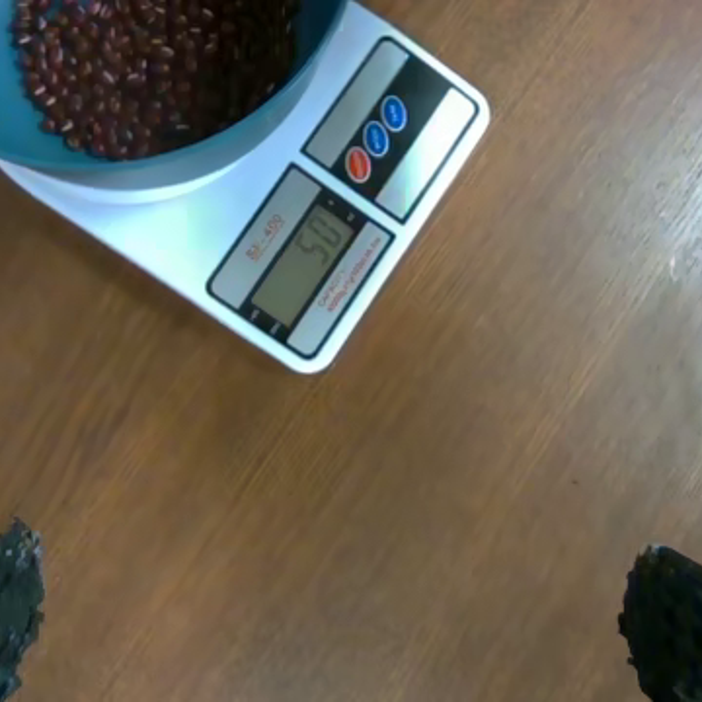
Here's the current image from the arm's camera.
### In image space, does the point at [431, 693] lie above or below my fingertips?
In the frame, the point at [431, 693] is below the fingertips.

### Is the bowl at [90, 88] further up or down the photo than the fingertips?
The bowl at [90, 88] is further up in the photo.

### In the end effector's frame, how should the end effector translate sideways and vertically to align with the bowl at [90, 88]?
It's 4.0 in to the left and 2.2 in up.

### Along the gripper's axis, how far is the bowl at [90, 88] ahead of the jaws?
The bowl at [90, 88]: 8.0 in.

